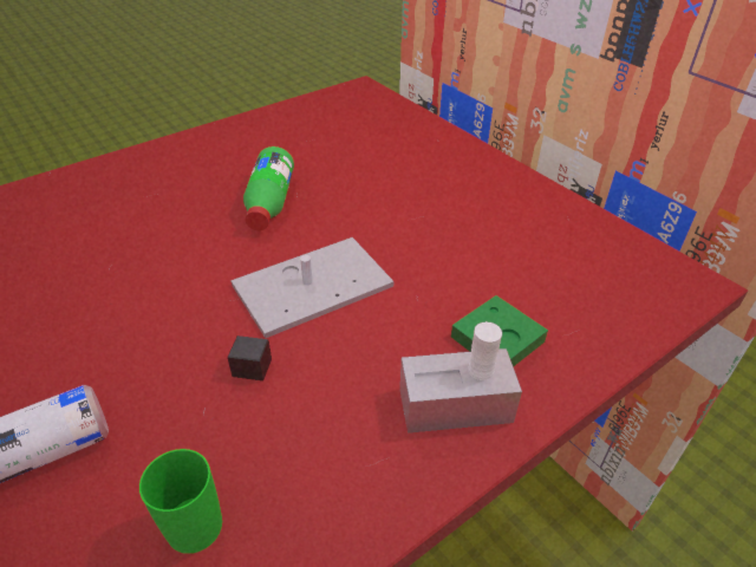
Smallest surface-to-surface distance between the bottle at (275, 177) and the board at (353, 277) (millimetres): 64
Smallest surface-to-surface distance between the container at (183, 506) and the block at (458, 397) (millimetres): 177
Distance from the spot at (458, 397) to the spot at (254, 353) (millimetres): 206
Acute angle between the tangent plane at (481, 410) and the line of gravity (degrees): 0
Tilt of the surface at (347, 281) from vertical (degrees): 89
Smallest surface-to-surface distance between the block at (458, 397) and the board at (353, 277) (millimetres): 134
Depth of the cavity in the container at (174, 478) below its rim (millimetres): 68
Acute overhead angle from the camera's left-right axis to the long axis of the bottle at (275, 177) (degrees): 88
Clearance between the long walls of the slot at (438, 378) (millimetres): 16
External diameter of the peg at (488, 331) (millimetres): 24
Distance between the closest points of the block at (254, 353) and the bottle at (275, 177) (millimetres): 204
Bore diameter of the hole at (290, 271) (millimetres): 21
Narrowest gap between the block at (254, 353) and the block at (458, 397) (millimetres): 138
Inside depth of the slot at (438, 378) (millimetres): 4
